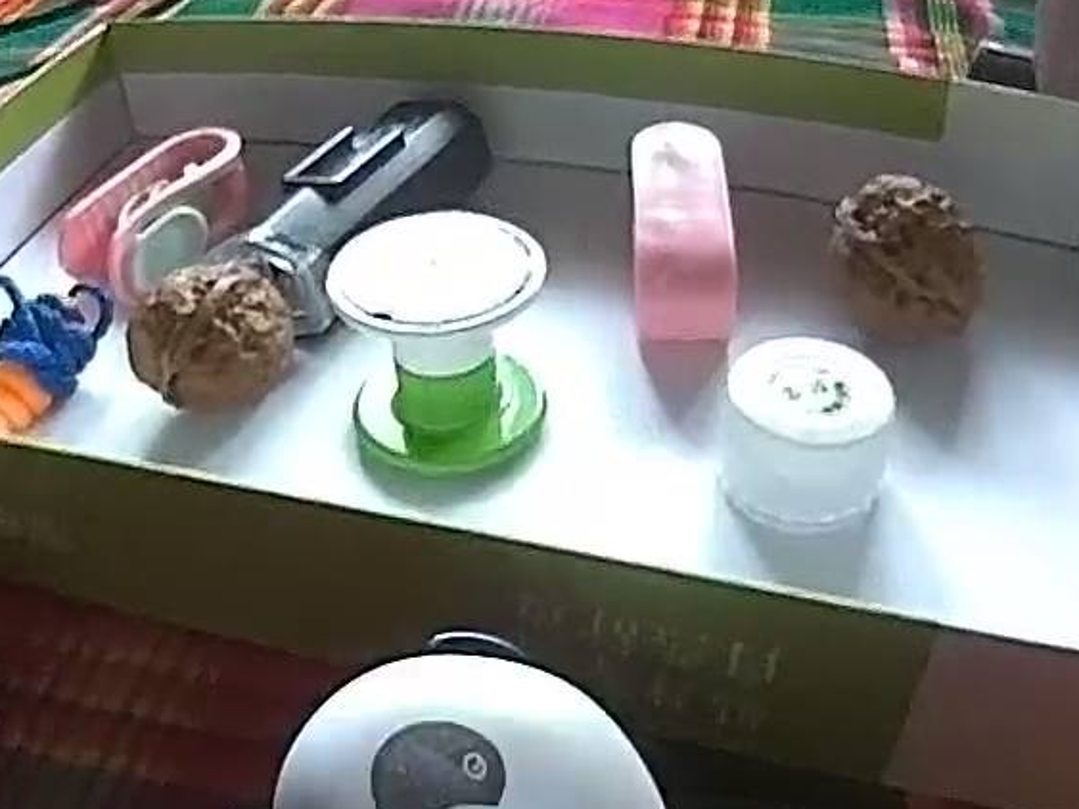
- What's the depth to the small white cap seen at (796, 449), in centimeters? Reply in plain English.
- Roughly 17.0 cm from the viewpoint.
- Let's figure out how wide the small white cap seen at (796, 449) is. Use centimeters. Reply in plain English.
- Somewhere near 2.6 cm.
